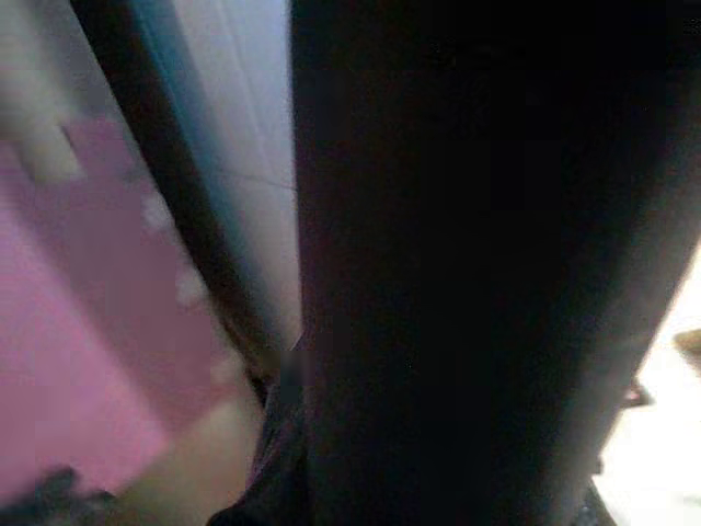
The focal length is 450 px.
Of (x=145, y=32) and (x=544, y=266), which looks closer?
(x=544, y=266)

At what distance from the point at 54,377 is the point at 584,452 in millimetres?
541

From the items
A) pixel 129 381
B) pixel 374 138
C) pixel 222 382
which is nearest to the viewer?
pixel 374 138

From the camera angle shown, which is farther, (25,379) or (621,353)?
(25,379)

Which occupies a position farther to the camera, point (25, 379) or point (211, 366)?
point (211, 366)

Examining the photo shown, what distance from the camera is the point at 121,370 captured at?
0.512m

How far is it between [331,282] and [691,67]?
0.040 metres

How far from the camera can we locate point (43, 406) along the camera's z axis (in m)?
0.461

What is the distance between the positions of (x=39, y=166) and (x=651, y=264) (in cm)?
49.7

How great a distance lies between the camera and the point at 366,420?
56 mm

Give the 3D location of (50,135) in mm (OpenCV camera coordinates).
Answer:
(-284, -118, 414)

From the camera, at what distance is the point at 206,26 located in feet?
1.484

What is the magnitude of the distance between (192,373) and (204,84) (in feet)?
1.192

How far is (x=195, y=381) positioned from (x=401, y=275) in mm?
605

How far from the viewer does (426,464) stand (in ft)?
0.183

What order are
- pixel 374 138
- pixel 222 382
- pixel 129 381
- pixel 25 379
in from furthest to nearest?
pixel 222 382, pixel 129 381, pixel 25 379, pixel 374 138

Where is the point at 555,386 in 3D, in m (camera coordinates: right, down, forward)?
(0.024, 0.015, 0.051)

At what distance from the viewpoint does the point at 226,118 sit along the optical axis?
1.677ft

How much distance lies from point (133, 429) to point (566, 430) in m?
0.597

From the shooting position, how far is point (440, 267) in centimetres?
4.6

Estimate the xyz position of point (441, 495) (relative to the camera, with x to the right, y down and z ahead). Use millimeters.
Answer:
(12, 31, 57)

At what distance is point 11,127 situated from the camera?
1.284ft

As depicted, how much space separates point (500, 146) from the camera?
0.041 metres
